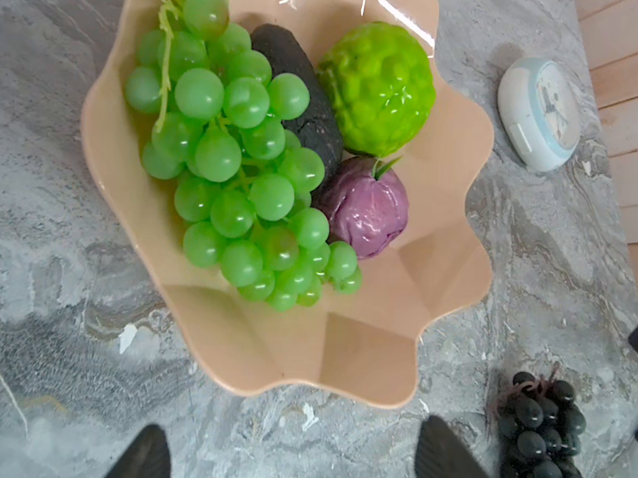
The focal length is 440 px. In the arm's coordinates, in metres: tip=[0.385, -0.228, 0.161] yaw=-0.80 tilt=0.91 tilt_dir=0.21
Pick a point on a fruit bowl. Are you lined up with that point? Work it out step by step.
Fruit bowl: at (342, 345)
Going straight down, the gripper lands at: (125, 374)
Gap right in the picture ≈ 0.096 m
Gap up in the picture ≈ 0.010 m
Picture right, in the arm's axes = (cos(yaw), sin(yaw)) = (cos(-0.80), sin(-0.80)) = (0.697, -0.717)
Picture up, in the arm's axes = (-sin(yaw), cos(yaw)) = (0.717, 0.697)
Move = gap right × picture right + gap up × picture up = 0.096 × (0.697, -0.717) + 0.010 × (0.717, 0.697) = (0.074, -0.062) m
New position = tip + move = (0.385, -0.228) + (0.074, -0.062) = (0.459, -0.290) m
Distance to move = √(0.074² + (-0.062)²) = 0.097 m
Lined up (within 0.02 m)? 0.097 ≥ 0.02, so no
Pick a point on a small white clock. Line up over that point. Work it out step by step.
Small white clock: at (540, 111)
Going straight down, the gripper lands at: (125, 374)
Gap right in the picture ≈ 0.336 m
Gap up in the picture ≈ 0.191 m
Picture right, in the arm's axes = (cos(yaw), sin(yaw)) = (cos(-0.80), sin(-0.80)) = (0.697, -0.717)
Picture up, in the arm's axes = (-sin(yaw), cos(yaw)) = (0.717, 0.697)
Move = gap right × picture right + gap up × picture up = 0.336 × (0.697, -0.717) + 0.191 × (0.717, 0.697) = (0.371, -0.108) m
New position = tip + move = (0.385, -0.228) + (0.371, -0.108) = (0.756, -0.336) m
Distance to move = √(0.371² + (-0.108)²) = 0.386 m
Lined up to begin with (within 0.02 m)? 0.386 ≥ 0.02, so no
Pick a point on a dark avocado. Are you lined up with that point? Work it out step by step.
Dark avocado: at (315, 128)
Going straight down, the gripper lands at: (125, 374)
Gap right in the picture ≈ 0.061 m
Gap up in the picture ≈ 0.106 m
Picture right, in the arm's axes = (cos(yaw), sin(yaw)) = (cos(-0.80), sin(-0.80)) = (0.697, -0.717)
Picture up, in the arm's axes = (-sin(yaw), cos(yaw)) = (0.717, 0.697)
Move = gap right × picture right + gap up × picture up = 0.061 × (0.697, -0.717) + 0.106 × (0.717, 0.697) = (0.119, 0.030) m
New position = tip + move = (0.385, -0.228) + (0.119, 0.030) = (0.504, -0.198) m
Distance to move = √(0.119² + 0.030²) = 0.123 m
Lined up (within 0.02 m)? 0.123 ≥ 0.02, so no
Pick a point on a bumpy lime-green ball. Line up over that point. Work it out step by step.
Bumpy lime-green ball: at (373, 73)
Going straight down, the gripper lands at: (125, 374)
Gap right in the picture ≈ 0.086 m
Gap up in the picture ≈ 0.134 m
Picture right, in the arm's axes = (cos(yaw), sin(yaw)) = (cos(-0.80), sin(-0.80)) = (0.697, -0.717)
Picture up, in the arm's axes = (-sin(yaw), cos(yaw)) = (0.717, 0.697)
Move = gap right × picture right + gap up × picture up = 0.086 × (0.697, -0.717) + 0.134 × (0.717, 0.697) = (0.156, 0.032) m
New position = tip + move = (0.385, -0.228) + (0.156, 0.032) = (0.541, -0.196) m
Distance to move = √(0.156² + 0.032²) = 0.159 m
Lined up to begin with (within 0.02 m)? 0.159 ≥ 0.02, so no
